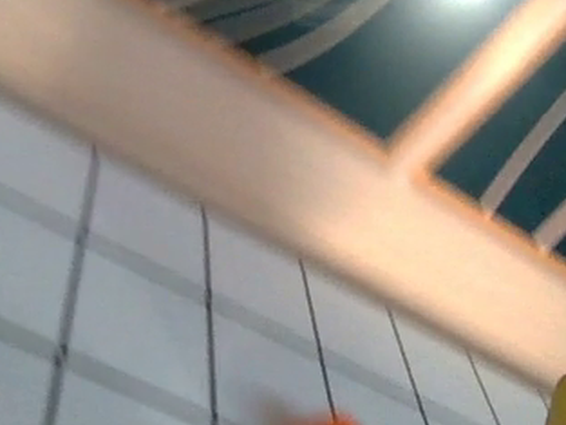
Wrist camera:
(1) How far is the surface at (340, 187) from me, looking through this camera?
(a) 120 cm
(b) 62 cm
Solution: (b) 62 cm
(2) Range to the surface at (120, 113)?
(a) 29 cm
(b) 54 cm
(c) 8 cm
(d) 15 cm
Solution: (b) 54 cm
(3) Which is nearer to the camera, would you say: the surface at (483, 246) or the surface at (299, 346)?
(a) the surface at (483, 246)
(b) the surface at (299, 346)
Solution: (b) the surface at (299, 346)
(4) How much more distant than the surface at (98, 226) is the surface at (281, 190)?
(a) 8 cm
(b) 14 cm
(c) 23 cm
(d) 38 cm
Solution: (b) 14 cm
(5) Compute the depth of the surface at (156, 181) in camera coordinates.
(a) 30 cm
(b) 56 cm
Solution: (b) 56 cm
